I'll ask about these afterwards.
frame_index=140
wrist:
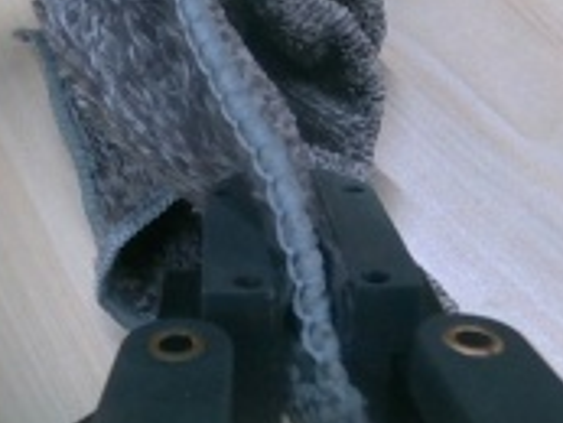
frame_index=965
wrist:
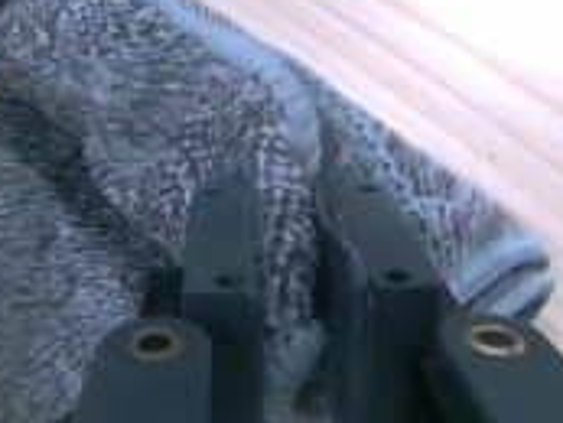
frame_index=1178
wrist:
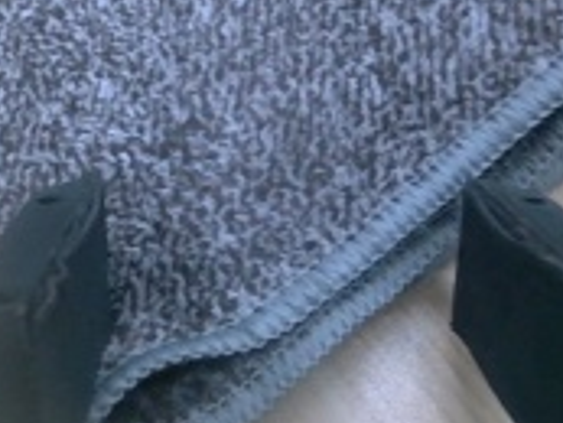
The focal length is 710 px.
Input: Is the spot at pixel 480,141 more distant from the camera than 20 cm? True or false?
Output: False.
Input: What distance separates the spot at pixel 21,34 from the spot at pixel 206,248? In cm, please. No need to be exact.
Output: 5 cm.
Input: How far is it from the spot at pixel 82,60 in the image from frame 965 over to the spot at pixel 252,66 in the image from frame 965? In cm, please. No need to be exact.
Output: 4 cm.
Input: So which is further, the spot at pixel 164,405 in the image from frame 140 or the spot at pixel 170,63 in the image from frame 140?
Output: The spot at pixel 170,63 in the image from frame 140.
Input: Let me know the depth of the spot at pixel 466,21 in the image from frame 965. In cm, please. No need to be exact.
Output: 20 cm.
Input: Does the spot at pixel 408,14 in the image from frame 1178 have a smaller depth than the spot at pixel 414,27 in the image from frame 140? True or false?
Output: True.
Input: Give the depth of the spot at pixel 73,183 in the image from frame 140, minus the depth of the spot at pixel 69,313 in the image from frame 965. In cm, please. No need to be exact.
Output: 5 cm.
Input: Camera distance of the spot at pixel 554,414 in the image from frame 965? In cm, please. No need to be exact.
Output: 6 cm.
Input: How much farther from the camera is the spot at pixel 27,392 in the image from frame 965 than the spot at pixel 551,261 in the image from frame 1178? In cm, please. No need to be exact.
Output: 7 cm.
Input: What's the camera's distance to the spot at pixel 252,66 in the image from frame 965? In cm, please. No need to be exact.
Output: 11 cm.
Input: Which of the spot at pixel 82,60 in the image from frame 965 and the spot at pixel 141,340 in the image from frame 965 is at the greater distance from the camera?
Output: The spot at pixel 82,60 in the image from frame 965.
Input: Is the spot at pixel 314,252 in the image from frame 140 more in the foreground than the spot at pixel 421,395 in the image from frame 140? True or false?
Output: False.
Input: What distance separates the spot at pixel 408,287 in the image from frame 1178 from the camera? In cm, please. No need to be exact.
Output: 11 cm.
